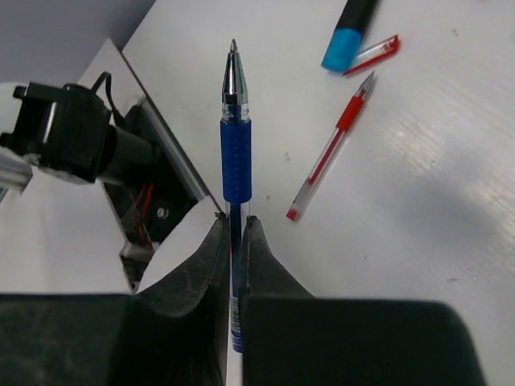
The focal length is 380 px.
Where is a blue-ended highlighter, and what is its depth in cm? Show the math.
Pixel: (356, 15)
Edges: (344, 8), (370, 19)
Span in the image = √((370 - 344)² + (19 - 8)²) = 28 px
True span ≈ 2.4 cm
Distance = focal length · true span / span in the image = 380 · 2.4 / 28 = 32.6 cm
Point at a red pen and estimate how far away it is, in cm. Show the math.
Pixel: (352, 110)
Edges: (292, 219), (373, 73)
Span in the image = √((373 - 292)² + (219 - 73)²) = 167 px
True span ≈ 13.6 cm
Distance = focal length · true span / span in the image = 380 · 13.6 / 167 = 30.9 cm
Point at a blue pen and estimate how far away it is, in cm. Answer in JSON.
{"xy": [236, 126], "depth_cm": 12.5}
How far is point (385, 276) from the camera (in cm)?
26.1
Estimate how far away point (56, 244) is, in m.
0.56
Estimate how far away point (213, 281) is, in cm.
8.7
